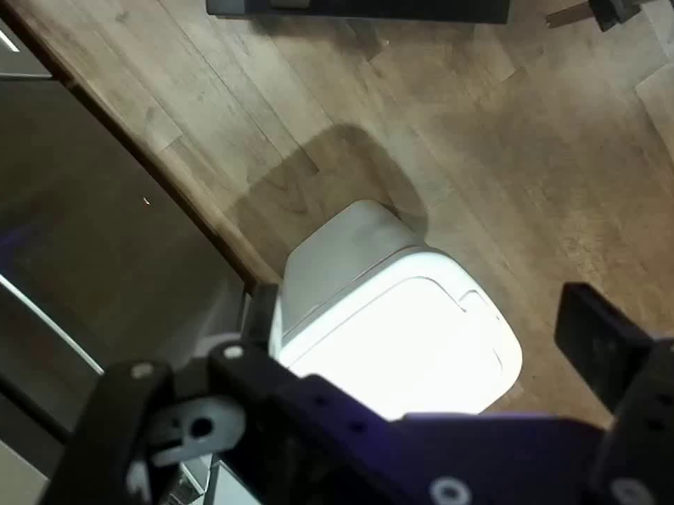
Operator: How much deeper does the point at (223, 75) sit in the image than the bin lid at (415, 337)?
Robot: around 40.7 centimeters
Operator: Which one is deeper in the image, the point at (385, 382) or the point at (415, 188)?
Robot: the point at (415, 188)
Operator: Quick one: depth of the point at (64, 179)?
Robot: around 82.1 centimeters
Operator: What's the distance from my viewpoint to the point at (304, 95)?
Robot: around 125.4 centimeters
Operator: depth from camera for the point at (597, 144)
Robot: around 137.1 centimeters
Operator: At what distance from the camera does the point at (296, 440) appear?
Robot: around 8.9 centimeters
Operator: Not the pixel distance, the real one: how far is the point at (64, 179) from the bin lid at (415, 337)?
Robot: around 61.6 centimeters
